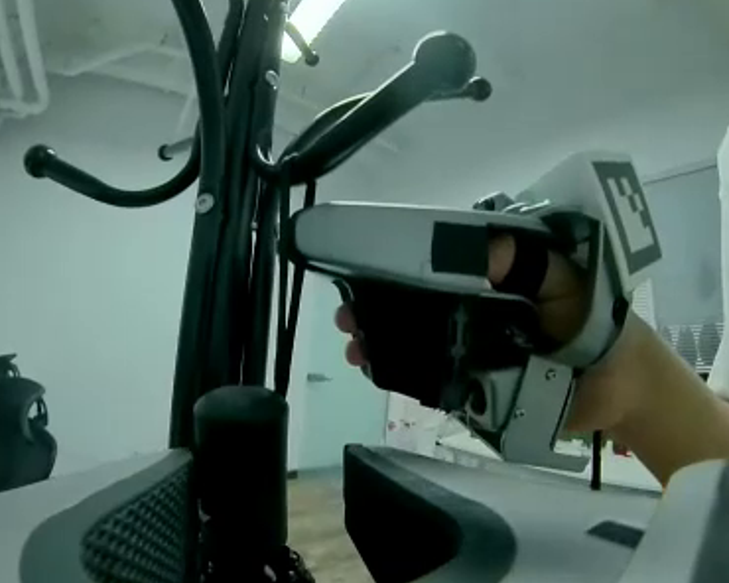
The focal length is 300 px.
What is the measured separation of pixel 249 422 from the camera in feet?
0.256

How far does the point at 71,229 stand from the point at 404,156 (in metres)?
3.374

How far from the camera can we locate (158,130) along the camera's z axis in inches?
73.79

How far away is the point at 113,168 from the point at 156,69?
994 mm

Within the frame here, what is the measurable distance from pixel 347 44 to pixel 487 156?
158.4 centimetres

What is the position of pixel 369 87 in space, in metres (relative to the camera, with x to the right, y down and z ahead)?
(0.148, -1.938, 2.627)

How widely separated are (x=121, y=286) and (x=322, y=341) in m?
1.830

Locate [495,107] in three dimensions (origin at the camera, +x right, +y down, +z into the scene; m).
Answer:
(1.360, -1.757, 2.733)

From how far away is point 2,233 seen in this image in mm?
1020

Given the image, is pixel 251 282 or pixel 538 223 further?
pixel 251 282

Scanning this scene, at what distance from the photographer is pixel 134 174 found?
1727 mm

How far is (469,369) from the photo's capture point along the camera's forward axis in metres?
0.158

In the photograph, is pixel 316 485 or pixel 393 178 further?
pixel 393 178

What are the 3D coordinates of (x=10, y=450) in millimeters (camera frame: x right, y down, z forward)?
(-974, 475, 391)

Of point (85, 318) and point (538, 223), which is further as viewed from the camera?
point (85, 318)

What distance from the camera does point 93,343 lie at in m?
1.432

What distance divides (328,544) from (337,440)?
1280 millimetres

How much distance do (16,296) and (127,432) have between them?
1.262 meters

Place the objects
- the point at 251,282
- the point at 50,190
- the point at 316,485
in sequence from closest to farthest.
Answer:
the point at 251,282
the point at 50,190
the point at 316,485

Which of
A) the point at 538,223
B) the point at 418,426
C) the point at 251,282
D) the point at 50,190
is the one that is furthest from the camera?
the point at 418,426

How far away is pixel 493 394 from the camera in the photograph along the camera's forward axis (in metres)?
0.136

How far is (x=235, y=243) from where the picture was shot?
147 mm

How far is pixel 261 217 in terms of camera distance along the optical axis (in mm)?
159
